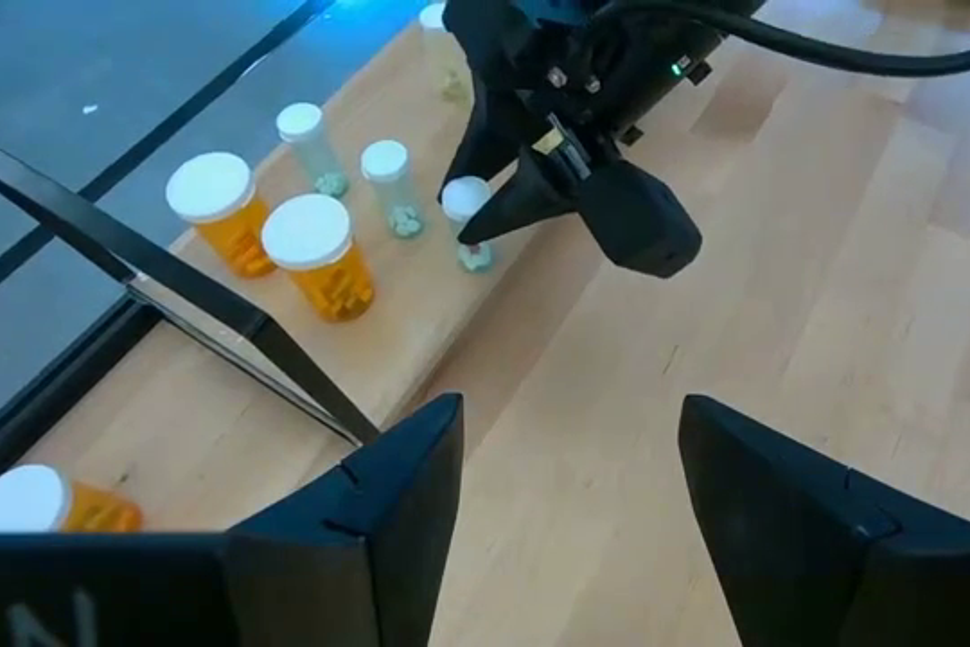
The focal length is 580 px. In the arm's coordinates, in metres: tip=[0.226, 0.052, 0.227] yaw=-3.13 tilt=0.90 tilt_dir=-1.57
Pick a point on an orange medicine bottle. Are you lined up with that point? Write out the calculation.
Orange medicine bottle: at (33, 502)
Going straight down, the gripper lands at: (534, 595)
Error right in the picture ≈ -0.246 m
Error up in the picture ≈ 0.032 m
Picture right, in the arm's axes = (cos(yaw), sin(yaw)) = (cos(-3.13), sin(-3.13)) = (-1.000, -0.012)
Picture up, in the arm's axes = (-sin(yaw), cos(yaw)) = (0.012, -1.000)
Move = error right × picture right + error up × picture up = -0.246 × (-1.000, -0.012) + 0.032 × (0.012, -1.000) = (0.246, -0.029) m
New position = tip + move = (0.226, 0.052) + (0.246, -0.029) = (0.472, 0.023) m
Distance to move = √(0.246² + (-0.029)²) = 0.248 m
Lined up (within 0.02 m)? 0.248 ≥ 0.02, so no
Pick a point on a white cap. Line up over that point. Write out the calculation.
White cap: at (212, 180)
Going straight down, the gripper lands at: (534, 595)
Error right in the picture ≈ -0.178 m
Error up in the picture ≈ 0.192 m
Picture right, in the arm's axes = (cos(yaw), sin(yaw)) = (cos(-3.13), sin(-3.13)) = (-1.000, -0.012)
Picture up, in the arm's axes = (-sin(yaw), cos(yaw)) = (0.012, -1.000)
Move = error right × picture right + error up × picture up = -0.178 × (-1.000, -0.012) + 0.192 × (0.012, -1.000) = (0.180, -0.190) m
New position = tip + move = (0.226, 0.052) + (0.180, -0.190) = (0.406, -0.138) m
Distance to move = √(0.180² + (-0.190)²) = 0.262 m
Lined up already (within 0.02 m)? 0.262 ≥ 0.02, so no
